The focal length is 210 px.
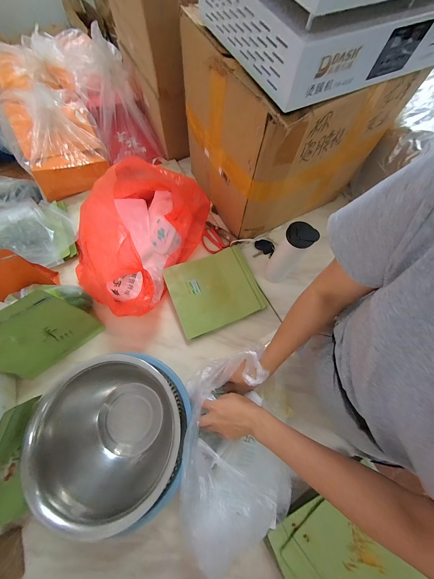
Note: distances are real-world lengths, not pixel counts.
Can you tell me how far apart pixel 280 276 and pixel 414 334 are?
0.501 m

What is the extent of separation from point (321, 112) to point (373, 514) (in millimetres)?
592

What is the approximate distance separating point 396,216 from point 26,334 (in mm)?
698

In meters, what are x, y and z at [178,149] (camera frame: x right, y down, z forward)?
(-0.143, -0.522, 0.782)

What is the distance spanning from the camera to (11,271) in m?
0.517

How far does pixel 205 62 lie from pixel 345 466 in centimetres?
73.6

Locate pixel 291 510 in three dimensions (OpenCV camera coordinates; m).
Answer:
(0.155, 0.461, 0.439)

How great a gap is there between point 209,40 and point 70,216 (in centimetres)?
59.1

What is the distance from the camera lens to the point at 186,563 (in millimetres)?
438

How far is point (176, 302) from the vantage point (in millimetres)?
601

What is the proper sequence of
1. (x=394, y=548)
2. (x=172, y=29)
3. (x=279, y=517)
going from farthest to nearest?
(x=172, y=29) > (x=279, y=517) > (x=394, y=548)

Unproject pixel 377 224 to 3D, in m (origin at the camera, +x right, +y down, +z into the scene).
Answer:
(0.162, -0.065, 0.213)

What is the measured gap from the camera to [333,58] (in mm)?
303

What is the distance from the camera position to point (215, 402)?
16.86 inches

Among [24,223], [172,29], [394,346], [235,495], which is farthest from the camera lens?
[24,223]

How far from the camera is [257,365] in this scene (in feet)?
1.250

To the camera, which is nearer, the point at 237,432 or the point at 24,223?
the point at 237,432

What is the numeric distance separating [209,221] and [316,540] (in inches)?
33.21

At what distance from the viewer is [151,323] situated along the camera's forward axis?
2.059ft

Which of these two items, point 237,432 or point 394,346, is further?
point 237,432

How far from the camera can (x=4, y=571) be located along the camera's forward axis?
395 millimetres

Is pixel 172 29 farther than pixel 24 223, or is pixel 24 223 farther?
pixel 24 223

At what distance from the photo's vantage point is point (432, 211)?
156mm
